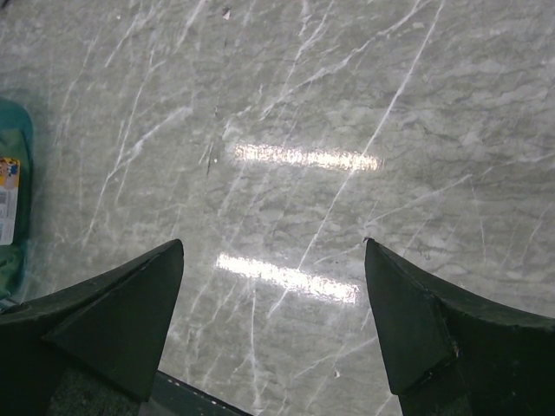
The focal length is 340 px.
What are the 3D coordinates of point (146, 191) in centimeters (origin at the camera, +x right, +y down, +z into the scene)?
(-16.9, -1.7, 41.6)

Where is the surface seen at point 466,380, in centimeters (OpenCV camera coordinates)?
(3.6, 3.4, 6.6)

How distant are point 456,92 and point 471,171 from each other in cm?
6.5

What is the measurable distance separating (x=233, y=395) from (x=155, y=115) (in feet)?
1.08

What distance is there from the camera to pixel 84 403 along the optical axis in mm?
79

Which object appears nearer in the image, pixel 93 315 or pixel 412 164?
pixel 93 315

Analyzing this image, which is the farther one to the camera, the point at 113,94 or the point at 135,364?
the point at 113,94

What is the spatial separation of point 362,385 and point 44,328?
0.29 meters

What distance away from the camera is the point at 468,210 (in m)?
0.27

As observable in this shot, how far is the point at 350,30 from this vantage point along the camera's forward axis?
1.017 feet

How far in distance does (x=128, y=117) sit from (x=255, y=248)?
0.24 metres

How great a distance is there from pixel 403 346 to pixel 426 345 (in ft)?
0.06

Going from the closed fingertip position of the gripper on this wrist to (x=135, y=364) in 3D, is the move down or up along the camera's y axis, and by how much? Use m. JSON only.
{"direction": "down", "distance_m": 0.030}

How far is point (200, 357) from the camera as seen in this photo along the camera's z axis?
37.6 cm

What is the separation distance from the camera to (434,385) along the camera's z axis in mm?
80

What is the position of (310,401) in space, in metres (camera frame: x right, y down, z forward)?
(0.025, 0.185, 0.320)

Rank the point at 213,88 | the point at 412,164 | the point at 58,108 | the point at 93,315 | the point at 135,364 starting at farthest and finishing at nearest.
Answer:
the point at 58,108 > the point at 213,88 > the point at 412,164 > the point at 135,364 > the point at 93,315

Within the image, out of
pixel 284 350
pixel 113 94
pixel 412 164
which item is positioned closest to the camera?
pixel 412 164

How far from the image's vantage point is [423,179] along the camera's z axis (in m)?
0.28

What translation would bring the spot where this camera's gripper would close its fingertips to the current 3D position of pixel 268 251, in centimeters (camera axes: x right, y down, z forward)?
(-1.1, 2.7, 19.3)

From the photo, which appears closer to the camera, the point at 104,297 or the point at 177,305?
the point at 104,297

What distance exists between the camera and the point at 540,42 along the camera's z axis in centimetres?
24.8

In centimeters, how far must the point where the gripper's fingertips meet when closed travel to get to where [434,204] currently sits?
18.2

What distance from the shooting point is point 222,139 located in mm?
369

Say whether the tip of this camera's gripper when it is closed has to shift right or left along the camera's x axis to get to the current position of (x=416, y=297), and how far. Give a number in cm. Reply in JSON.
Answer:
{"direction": "right", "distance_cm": 4.0}

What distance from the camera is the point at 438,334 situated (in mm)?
77
